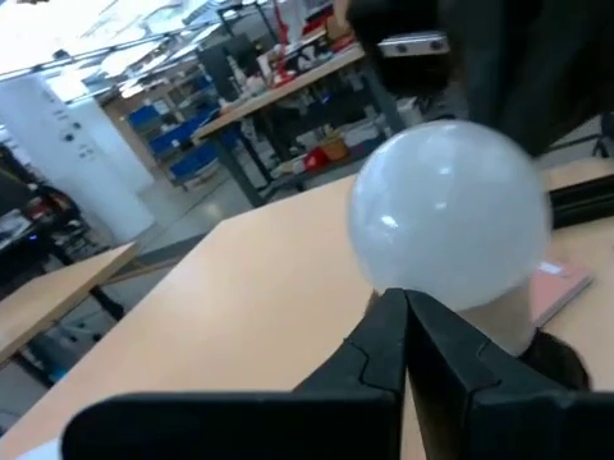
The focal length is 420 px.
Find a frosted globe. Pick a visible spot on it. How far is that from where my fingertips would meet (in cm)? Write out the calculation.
Where the fingertips would meet: at (406, 305), depth ≈ 11.0 cm
Frosted globe: at (448, 216), depth ≈ 11.2 cm
Forward = object depth - fingertip depth = 11.2 - 11.0 = 0.2 cm
Right of the fingertips ≈ 1.2 cm
Down from the fingertips ≈ -2.4 cm
Total distance = √(forward² + right² + down²) = √(0.2² + 1.2² + (-2.4)²) = 2.7 cm
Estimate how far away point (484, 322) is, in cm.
13.6
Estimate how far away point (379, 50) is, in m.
0.221
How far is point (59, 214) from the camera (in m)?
1.992
